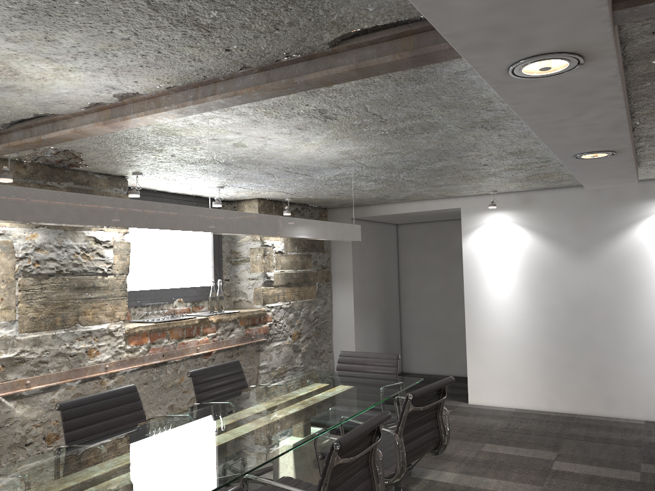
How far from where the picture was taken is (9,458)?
10.7 ft

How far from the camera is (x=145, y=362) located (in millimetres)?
4142

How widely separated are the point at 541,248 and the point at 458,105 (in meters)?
3.43

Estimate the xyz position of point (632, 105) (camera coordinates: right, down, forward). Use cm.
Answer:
(140, -64, 259)

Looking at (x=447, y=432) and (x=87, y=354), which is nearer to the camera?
(x=447, y=432)

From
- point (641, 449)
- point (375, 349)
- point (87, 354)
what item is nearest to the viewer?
point (87, 354)

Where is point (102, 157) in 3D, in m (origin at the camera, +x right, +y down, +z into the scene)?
(-1.35, -0.53, 3.40)

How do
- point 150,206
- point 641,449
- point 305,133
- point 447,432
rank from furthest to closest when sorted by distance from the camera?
point 641,449
point 447,432
point 305,133
point 150,206

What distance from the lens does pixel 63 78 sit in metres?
2.01

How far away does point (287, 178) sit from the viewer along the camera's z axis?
438 cm

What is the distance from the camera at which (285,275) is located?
5.82 meters

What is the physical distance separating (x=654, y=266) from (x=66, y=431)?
482 cm

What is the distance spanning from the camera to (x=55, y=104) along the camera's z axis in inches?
91.3

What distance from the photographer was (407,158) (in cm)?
371

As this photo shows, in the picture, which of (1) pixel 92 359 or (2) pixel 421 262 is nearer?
(1) pixel 92 359

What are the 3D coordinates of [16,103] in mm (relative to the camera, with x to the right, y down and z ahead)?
(-1257, -572, 2292)

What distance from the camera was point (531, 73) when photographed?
1696mm

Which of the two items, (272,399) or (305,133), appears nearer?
(305,133)

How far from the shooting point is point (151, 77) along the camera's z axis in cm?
203

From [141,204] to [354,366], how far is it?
7.46ft

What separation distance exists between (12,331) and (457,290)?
532cm

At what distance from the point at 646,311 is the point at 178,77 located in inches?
185

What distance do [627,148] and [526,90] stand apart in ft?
4.41
